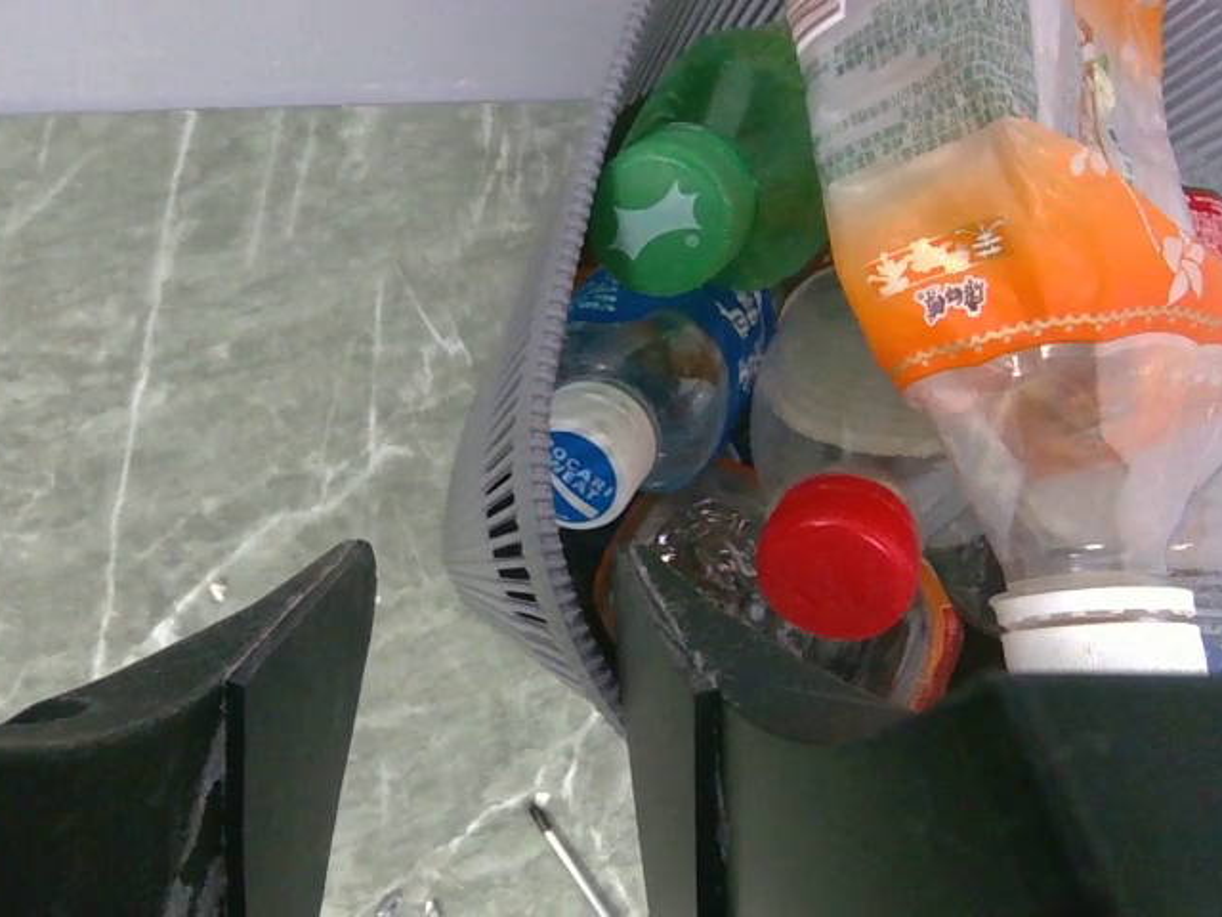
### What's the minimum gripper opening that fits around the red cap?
0.032 m

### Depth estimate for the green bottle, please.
0.156 m

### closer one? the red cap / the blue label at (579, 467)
The red cap

